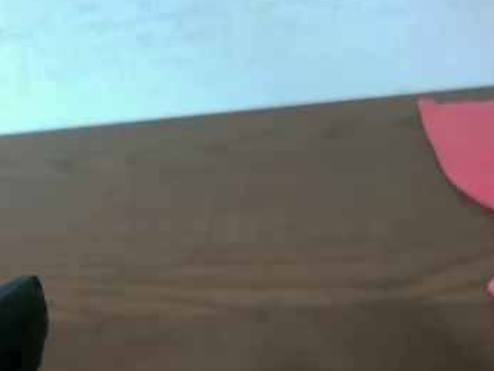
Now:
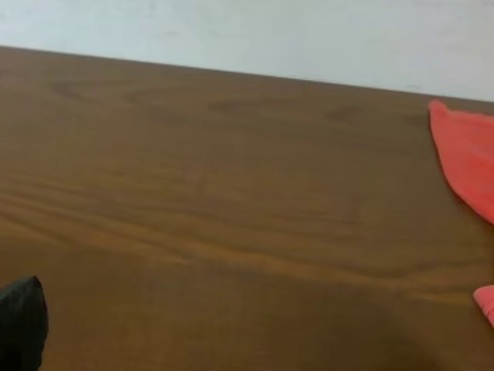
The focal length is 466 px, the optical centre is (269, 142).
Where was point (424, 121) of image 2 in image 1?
[417, 120]
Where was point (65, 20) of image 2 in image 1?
[57, 98]
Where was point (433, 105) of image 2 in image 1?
[421, 103]
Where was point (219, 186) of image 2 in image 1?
[228, 229]
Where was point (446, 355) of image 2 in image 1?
[471, 354]
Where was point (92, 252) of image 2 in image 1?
[117, 320]
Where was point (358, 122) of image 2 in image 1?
[352, 136]
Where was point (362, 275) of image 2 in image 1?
[378, 290]
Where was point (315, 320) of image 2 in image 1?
[339, 343]
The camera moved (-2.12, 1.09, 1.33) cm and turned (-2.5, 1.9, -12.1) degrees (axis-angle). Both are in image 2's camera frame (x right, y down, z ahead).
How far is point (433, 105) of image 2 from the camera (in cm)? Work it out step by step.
Match in image 1: (421, 103)
Lens distortion: small
With the camera's turn undone = (421, 103) rotated by (2.5, -1.9, 12.1) degrees = (411, 114)
Shift in x = 411 - 433 = -22 px
Pixels from centre = 411 - 269 = 142 px
Depth = (focal length * move right - pixels from centre * move ahead) / shift = (466 * (-2.12) - 142 * 1.33) / (-22) = (-987.92 - 188.86) / (-22) = -1176.78 / (-22) = 53.5 cm
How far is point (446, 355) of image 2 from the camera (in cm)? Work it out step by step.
Match in image 1: (471, 354)
Lens distortion: small
With the camera's turn undone = (471, 354) rotated by (2.5, -1.9, 12.1) degrees = (404, 362)
Shift in x = 404 - 446 = -42 px
Pixels from centre = 404 - 269 = 135 px
Depth = (focal length * move right - pixels from centre * move ahead) / shift = (466 * (-2.12) - 135 * 1.33) / (-42) = (-987.92 - 179.55) / (-42) = -1167.47 / (-42) = 27.8 cm
